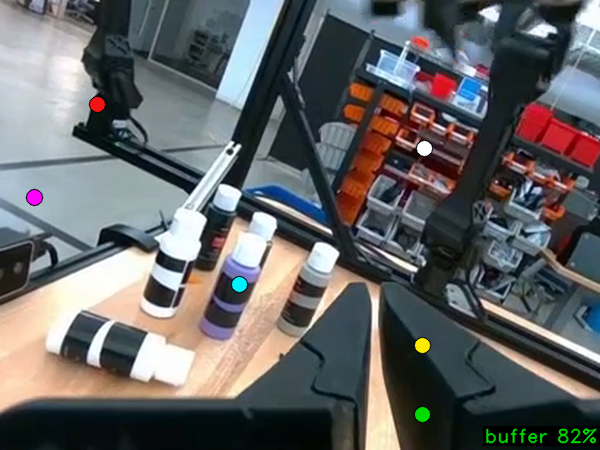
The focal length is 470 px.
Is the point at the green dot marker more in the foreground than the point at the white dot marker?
yes

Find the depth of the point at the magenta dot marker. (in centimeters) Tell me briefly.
Estimated at 231.2 cm.

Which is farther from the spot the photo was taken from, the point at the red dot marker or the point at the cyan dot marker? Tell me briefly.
the point at the red dot marker

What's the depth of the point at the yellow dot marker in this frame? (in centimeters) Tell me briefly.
7.2 cm, roughly.

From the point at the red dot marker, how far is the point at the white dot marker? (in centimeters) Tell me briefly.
About 184.2 cm.

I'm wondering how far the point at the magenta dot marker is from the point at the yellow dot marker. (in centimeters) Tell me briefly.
258.4 cm

